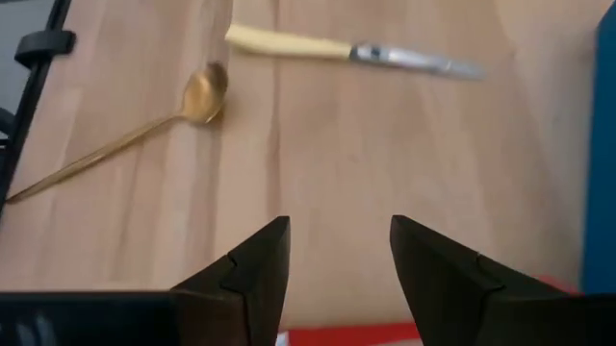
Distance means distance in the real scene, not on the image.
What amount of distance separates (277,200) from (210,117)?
0.284 ft

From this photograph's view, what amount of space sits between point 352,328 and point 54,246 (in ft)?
0.739

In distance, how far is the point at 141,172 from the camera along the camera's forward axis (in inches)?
9.63

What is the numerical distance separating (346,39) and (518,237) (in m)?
0.198

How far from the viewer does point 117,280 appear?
8.52 inches

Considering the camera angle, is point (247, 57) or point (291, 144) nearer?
point (291, 144)

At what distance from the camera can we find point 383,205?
212 mm

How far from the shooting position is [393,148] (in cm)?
22.5

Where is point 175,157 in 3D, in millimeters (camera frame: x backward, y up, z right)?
(-245, 15, -106)

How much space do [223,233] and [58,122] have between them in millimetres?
193

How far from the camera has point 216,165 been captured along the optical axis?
0.238m

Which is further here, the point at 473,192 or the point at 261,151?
the point at 261,151

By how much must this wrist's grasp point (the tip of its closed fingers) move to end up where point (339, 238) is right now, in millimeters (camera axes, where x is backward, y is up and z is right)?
(-98, -24, 9)

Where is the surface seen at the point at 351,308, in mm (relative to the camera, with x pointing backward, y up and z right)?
(-192, -82, 26)

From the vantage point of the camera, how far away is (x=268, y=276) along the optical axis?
0.074 m

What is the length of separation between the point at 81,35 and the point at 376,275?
1.178ft

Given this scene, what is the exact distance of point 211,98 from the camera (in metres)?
0.242

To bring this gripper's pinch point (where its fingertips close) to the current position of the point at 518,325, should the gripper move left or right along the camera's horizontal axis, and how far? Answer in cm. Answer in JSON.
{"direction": "right", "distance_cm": 2.3}

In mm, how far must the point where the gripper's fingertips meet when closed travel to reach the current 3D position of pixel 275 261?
35

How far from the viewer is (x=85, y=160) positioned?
25.3cm

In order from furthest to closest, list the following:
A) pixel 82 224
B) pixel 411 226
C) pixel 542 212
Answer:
pixel 82 224 > pixel 542 212 > pixel 411 226

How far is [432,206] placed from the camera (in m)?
0.207

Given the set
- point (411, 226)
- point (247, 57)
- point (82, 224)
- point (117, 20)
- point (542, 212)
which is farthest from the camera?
point (117, 20)

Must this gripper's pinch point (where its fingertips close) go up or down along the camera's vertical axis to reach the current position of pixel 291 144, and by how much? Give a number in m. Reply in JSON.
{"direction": "up", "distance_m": 0.042}

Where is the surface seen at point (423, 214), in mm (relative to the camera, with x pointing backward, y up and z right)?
(-206, -26, 75)

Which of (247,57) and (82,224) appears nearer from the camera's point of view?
(82,224)

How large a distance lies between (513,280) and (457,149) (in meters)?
0.174
